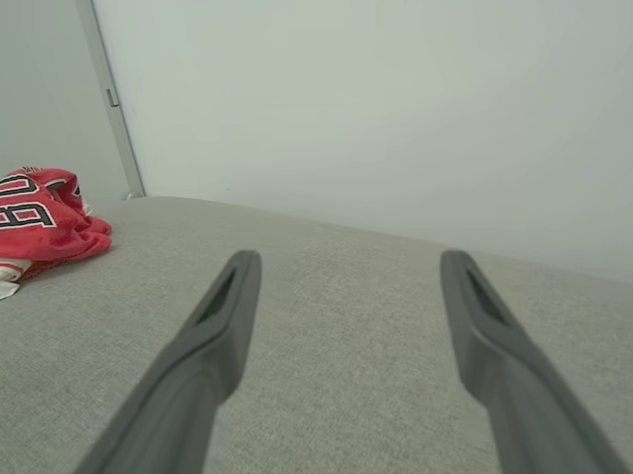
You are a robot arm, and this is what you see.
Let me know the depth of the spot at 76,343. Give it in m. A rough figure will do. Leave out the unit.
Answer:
0.35
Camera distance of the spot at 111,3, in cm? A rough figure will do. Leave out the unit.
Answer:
88
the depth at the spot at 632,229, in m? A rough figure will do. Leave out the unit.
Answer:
0.50
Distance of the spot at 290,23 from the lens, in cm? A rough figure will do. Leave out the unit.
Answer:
67
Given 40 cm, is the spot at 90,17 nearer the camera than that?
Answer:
no
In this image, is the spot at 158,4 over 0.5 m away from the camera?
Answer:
yes
